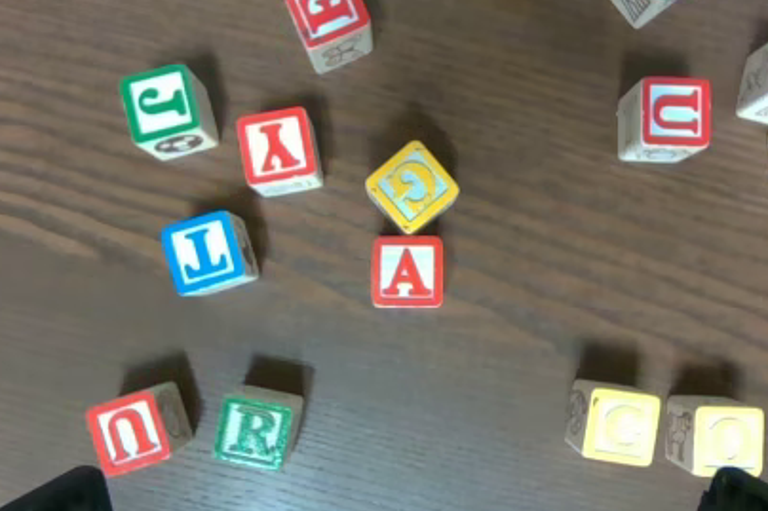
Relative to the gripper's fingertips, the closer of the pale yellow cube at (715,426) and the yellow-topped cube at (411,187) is the yellow-topped cube.
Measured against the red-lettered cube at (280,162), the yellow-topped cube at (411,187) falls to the right in the image.
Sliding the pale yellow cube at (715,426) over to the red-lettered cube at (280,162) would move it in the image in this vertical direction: up.
